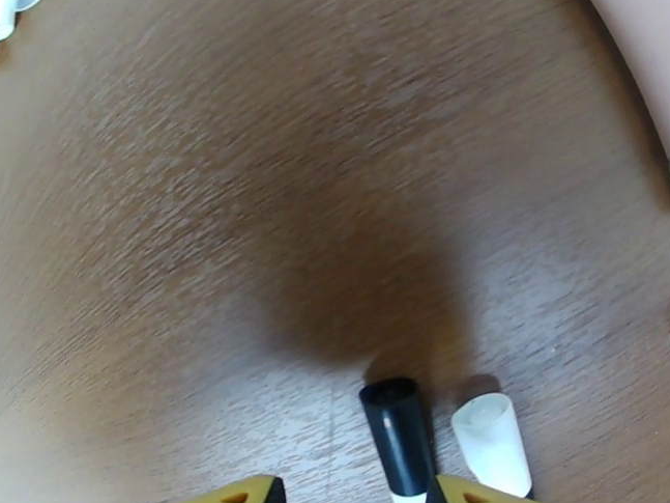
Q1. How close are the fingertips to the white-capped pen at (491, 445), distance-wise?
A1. About 1.3 inches.

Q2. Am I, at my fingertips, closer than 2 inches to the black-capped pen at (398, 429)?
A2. Yes.

